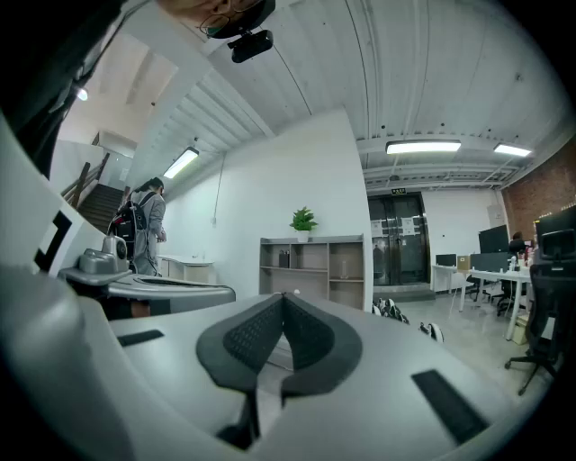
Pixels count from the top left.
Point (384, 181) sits 2.8 metres from the camera.
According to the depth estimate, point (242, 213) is 1.6 metres from the camera.
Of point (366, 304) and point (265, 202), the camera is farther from point (265, 202).
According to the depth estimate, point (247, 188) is 1.6 metres from the camera.
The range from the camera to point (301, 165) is 1.3 metres.
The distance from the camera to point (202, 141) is 1.8 metres.
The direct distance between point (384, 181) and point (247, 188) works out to 3.1 metres.
